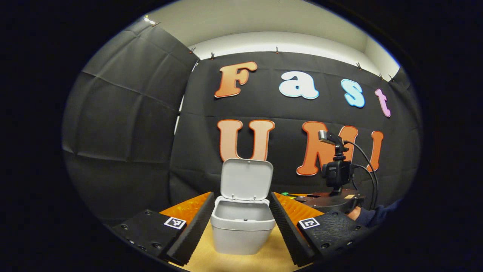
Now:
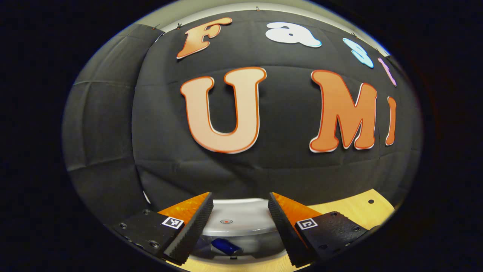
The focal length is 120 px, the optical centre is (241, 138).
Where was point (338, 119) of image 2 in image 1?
[318, 154]
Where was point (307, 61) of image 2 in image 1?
[303, 114]
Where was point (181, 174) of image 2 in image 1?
[206, 182]
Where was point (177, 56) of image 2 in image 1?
[215, 95]
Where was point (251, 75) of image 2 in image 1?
[265, 125]
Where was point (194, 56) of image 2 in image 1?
[228, 98]
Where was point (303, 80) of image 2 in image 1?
[297, 128]
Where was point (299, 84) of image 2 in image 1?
[294, 131]
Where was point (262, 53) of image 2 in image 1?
[275, 107]
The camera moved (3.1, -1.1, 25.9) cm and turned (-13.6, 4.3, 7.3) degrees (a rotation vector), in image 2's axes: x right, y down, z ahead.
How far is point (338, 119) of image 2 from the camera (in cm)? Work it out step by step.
In image 1: (318, 154)
Lens distortion: too large to triangulate
Depth by eye: about 31.5 cm
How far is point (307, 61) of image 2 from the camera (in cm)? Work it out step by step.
In image 1: (303, 114)
Lens distortion: too large to triangulate
Depth by eye: about 29.7 cm
